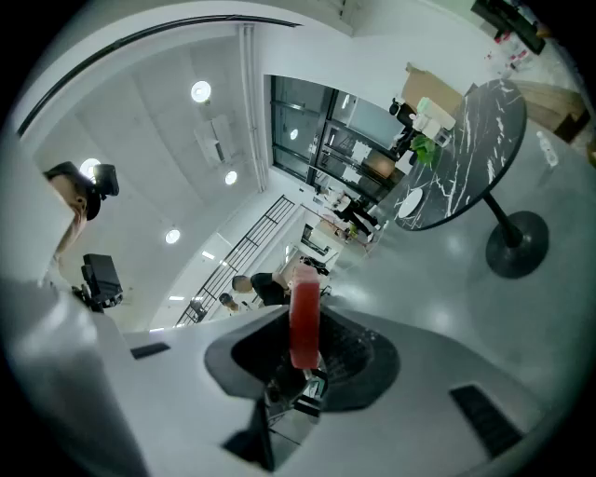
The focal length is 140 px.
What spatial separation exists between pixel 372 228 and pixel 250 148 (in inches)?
189.73

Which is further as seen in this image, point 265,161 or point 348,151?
point 265,161

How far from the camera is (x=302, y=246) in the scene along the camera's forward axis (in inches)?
235.91

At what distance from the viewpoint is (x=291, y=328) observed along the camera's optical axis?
86 millimetres

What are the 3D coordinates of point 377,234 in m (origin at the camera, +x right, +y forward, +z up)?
(1.676, 2.897, 0.066)

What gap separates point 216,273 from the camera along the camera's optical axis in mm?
4744

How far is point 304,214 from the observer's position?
19.158ft

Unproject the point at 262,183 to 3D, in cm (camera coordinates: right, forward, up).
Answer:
(-176.0, 590.7, 236.8)

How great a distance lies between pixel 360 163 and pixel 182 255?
680.3cm

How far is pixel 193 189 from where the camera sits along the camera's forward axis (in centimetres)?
374.6

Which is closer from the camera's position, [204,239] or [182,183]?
[182,183]

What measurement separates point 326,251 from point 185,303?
597.8 cm

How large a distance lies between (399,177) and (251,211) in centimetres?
542.1

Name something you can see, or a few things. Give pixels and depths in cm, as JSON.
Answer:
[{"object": "plate", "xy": [410, 203], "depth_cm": 52.5}, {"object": "meat", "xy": [304, 317], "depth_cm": 8.6}]

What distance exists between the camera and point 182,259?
14.239ft

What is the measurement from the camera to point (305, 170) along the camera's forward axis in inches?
197.11

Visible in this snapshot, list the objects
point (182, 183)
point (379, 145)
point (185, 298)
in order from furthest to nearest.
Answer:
point (185, 298) → point (182, 183) → point (379, 145)

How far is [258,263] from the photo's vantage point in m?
4.909
